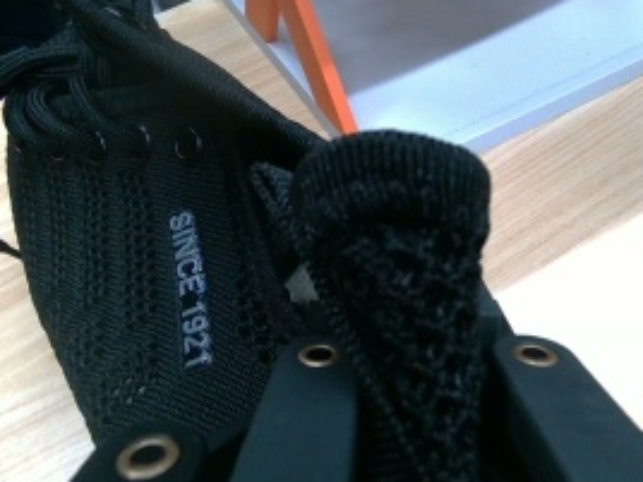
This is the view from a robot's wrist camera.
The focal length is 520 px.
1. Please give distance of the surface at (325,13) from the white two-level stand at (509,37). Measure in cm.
12.0
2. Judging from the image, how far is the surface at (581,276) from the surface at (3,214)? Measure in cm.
28.4
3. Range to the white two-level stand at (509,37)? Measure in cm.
30.0
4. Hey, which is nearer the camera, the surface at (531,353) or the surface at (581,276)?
surface at (531,353)
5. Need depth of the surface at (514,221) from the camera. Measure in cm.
23.2
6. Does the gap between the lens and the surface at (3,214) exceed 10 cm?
yes
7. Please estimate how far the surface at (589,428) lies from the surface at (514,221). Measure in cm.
18.3
